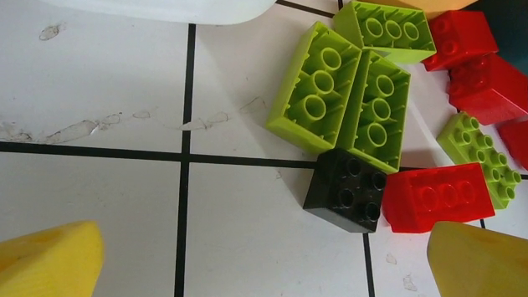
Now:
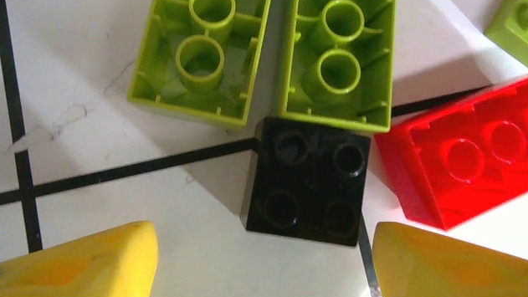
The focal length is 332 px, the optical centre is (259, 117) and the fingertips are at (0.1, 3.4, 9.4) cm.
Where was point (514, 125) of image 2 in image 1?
[453, 188]
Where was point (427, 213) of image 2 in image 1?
[410, 224]
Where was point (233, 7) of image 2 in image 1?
[332, 86]
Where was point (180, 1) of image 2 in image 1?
[306, 74]
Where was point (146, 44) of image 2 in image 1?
[292, 91]
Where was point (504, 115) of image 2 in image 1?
[448, 181]
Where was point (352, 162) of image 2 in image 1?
[380, 183]
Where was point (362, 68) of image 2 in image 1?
[387, 136]
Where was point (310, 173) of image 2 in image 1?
[361, 183]
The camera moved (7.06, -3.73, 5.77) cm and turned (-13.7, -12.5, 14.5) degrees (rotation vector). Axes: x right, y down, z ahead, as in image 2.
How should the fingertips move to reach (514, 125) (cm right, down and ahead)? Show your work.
Match in image 1: (453, 188)
Lens distortion: small
With the camera's turn undone = (453, 188) rotated by (13.7, 12.5, -14.5) degrees = (568, 44)
Disparity in y = 44 - 125 = -81 px
Pixels from centre = 44 - 117 = -73 px
Depth = (focal length * move down - pixels from centre * move ahead) / disparity = (332 * (-3.73) - (-73) * 5.77) / (-81) = (-1238.36 - (-421.21)) / (-81) = -817.15 / (-81) = 10.1 cm
Right of the camera ~ 7.9 cm
Down from the camera ~ 0.3 cm
From the fingertips = (right, down, depth) - fingertips = (7.9, 0.3, 10.1) - (0.1, 3.4, 9.4) = (7.8, -3.1, 0.7) cm
Would closing now pinch that exact spot? no
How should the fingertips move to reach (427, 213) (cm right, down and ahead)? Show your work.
Match in image 1: (410, 224)
Lens distortion: small
With the camera's turn undone = (410, 224) rotated by (13.7, 12.5, -14.5) degrees = (516, 96)
Disparity in y = 96 - 213 = -117 px
Pixels from centre = 96 - 117 = -21 px
Depth = (focal length * move down - pixels from centre * move ahead) / disparity = (332 * (-3.73) - (-21) * 5.77) / (-117) = (-1238.36 - (-121.17)) / (-117) = -1117.19 / (-117) = 9.5 cm
Right of the camera = (x - centre x) * depth / focal length = (427 - 259) * 9.5 / 332 = 4.8 cm
Down from the camera = (y - centre y) * depth / focal length = (213 - 117) * 9.5 / 332 = 2.7 cm
From the fingertips = (right, down, depth) - fingertips = (4.8, 2.7, 9.5) - (0.1, 3.4, 9.4) = (4.7, -0.7, 0.1) cm
Would closing now pinch that exact spot? maybe
